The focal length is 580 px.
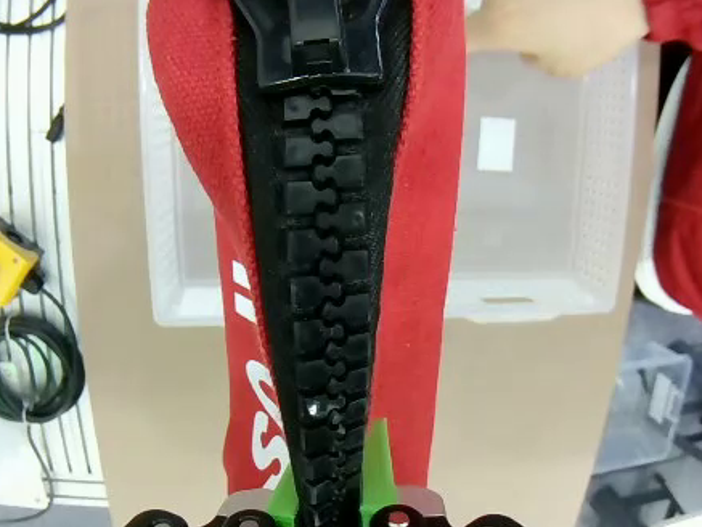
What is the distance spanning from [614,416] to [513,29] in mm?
1617

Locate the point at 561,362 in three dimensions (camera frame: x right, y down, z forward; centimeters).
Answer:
(23.7, 10.9, 62.0)

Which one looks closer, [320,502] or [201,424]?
[320,502]

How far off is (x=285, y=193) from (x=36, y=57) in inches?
26.05

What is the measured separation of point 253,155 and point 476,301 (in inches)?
18.14

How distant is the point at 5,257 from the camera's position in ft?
1.935

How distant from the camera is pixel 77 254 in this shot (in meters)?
0.521

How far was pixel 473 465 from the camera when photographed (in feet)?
2.100

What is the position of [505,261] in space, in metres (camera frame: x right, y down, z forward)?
(0.155, -0.003, 0.573)

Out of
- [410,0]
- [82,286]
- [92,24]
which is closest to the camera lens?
[410,0]

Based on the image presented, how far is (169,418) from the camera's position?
577 mm

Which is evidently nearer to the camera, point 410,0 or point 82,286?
point 410,0

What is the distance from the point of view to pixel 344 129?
3.22 inches

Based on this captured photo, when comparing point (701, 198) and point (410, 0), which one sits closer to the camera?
point (410, 0)

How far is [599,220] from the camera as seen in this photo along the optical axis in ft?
1.739

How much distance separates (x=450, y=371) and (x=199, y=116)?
54.4 cm

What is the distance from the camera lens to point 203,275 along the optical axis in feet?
1.767

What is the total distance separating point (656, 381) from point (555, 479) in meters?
1.176

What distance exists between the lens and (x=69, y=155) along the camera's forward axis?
1.623ft

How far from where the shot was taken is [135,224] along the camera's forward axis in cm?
52.1

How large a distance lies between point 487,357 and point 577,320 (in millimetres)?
111

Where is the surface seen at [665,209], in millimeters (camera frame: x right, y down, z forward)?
(345, -62, 575)

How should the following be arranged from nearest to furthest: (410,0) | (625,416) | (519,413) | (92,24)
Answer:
(410,0)
(92,24)
(519,413)
(625,416)
